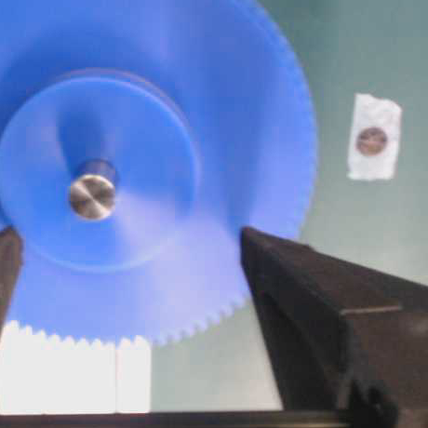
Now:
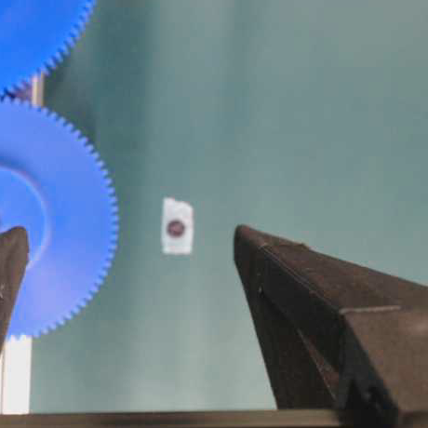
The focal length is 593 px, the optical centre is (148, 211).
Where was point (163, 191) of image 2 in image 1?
[354, 85]
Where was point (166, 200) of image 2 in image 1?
[358, 99]
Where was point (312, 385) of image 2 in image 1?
on the gripper
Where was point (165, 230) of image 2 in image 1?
[354, 145]
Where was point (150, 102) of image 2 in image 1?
out of view
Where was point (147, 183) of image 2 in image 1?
[330, 71]
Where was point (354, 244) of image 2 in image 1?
out of view
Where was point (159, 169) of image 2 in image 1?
[351, 46]
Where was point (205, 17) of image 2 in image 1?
out of view
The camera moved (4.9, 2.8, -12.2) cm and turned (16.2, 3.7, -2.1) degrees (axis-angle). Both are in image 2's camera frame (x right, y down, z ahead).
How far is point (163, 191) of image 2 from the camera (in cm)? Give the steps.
Match in image 1: (354, 85)
Lens distortion: small
Without the rotation = (354, 85) rotated by (-16.2, -3.7, 2.1) degrees = (310, 262)
Parallax in x = 310 − 163 = 147 px
Pixels from centre = 310 − 148 = 162 px
Depth = (focal length × move right − pixels from centre × move ahead) ÷ parallax = (593 × 4.9 − 162 × (-12.2)) ÷ 147 = (2905.7 − (-1976.4)) ÷ 147 = 4882.1 ÷ 147 = 33.2 cm
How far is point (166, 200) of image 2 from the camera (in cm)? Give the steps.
Match in image 1: (358, 99)
Lens distortion: small
Without the rotation = (358, 99) rotated by (-16.2, -3.7, 2.1) degrees = (314, 276)
Parallax in x = 314 − 166 = 148 px
Pixels from centre = 314 − 148 = 166 px
Depth = (focal length × move right − pixels from centre × move ahead) ÷ parallax = (593 × 4.9 − 166 × (-12.2)) ÷ 148 = (2905.7 − (-2025.2)) ÷ 148 = 4930.9 ÷ 148 = 33.3 cm
